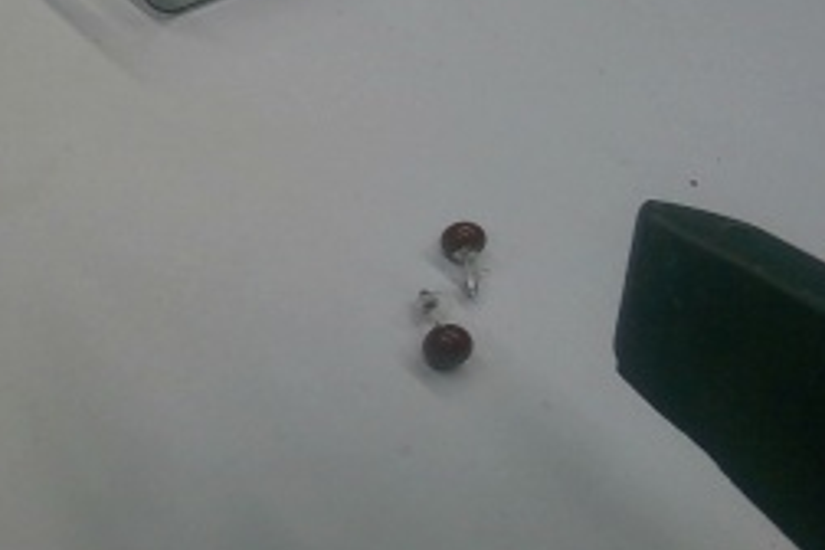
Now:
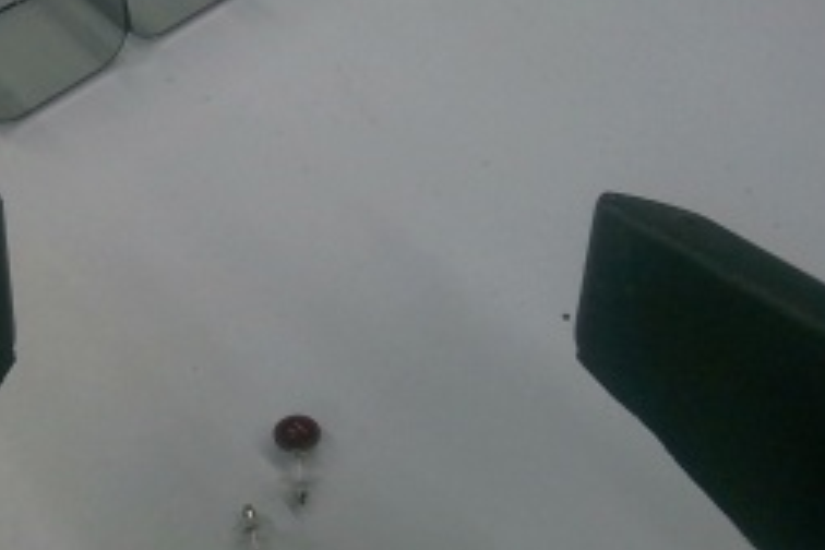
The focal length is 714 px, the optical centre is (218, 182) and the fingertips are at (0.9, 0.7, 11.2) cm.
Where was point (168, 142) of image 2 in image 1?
[312, 39]
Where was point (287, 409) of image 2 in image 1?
[453, 219]
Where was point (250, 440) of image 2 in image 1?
[416, 248]
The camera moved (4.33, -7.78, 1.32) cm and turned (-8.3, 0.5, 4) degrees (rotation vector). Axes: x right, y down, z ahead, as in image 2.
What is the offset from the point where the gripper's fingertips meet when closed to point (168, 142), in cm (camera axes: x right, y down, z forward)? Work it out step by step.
In image 1: (312, 39)
Lens distortion: small
Corrected for the turn = (312, 39) rotated by (8.3, -0.5, -4) degrees = (295, -79)
Shift in y = -79 − 142 = -221 px
Pixels from centre = -79 − 182 = -261 px
Depth = (focal length × move down − pixels from centre × move ahead) / shift = (714 × (-7.78) − (-261) × 1.32) / (-221) = (-5554.92 − (-344.52)) / (-221) = -5210.4 / (-221) = 23.6 cm
Right of the camera = (x − centre x) × depth / focal length = (168 − 218) × 23.6 / 714 = -1.7 cm
Down from the camera = (y − centre y) × depth / focal length = (142 − 182) × 23.6 / 714 = -1.3 cm
Offset = (right, down, depth) − fingertips = (-1.7, -1.3, 23.6) − (0.9, 0.7, 11.2) = (-2.6, -2.0, 12.4) cm
Between the fingers? no
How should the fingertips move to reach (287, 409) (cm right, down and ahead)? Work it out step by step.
In image 1: (453, 219)
Lens distortion: small
Corrected for the turn = (453, 219) rotated by (8.3, -0.5, -4) degrees = (446, 99)
Shift in y = 99 − 409 = -310 px
Pixels from centre = 99 − 182 = -83 px
Depth = (focal length × move down − pixels from centre × move ahead) / shift = (714 × (-7.78) − (-83) × 1.32) / (-310) = (-5554.92 − (-109.56)) / (-310) = -5445.36 / (-310) = 17.6 cm
Right of the camera = (x − centre x) × depth / focal length = (287 − 218) × 17.6 / 714 = 1.7 cm
Down from the camera = (y − centre y) × depth / focal length = (409 − 182) × 17.6 / 714 = 5.6 cm
Offset = (right, down, depth) − fingertips = (1.7, 5.6, 17.6) − (0.9, 0.7, 11.2) = (0.8, 4.9, 6.4) cm
Between the fingers? no
